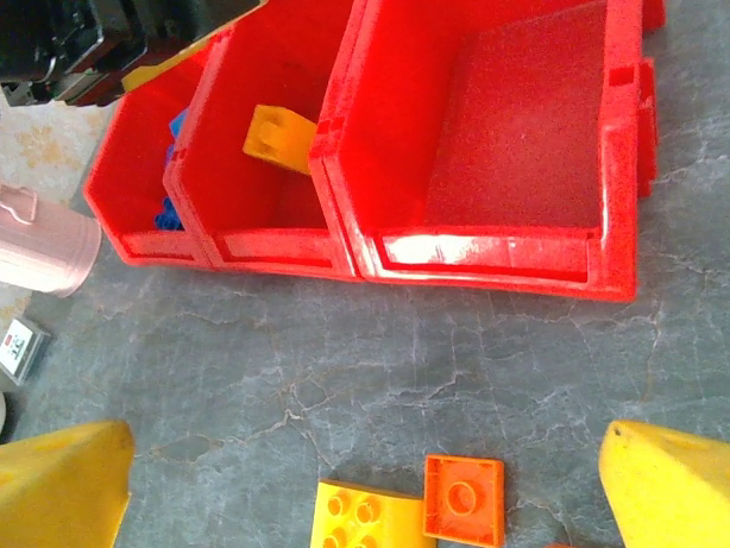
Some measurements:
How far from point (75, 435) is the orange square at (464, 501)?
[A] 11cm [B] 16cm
B

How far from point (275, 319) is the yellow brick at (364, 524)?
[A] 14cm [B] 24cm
A

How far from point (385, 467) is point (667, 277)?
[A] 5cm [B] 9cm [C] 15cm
C

